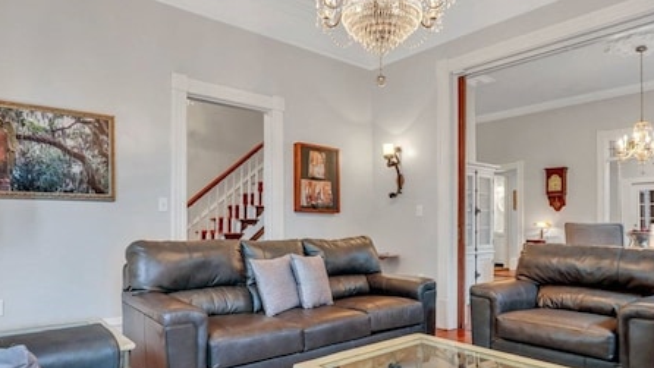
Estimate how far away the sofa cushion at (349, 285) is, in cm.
352.4
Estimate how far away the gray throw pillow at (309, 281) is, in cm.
309.2
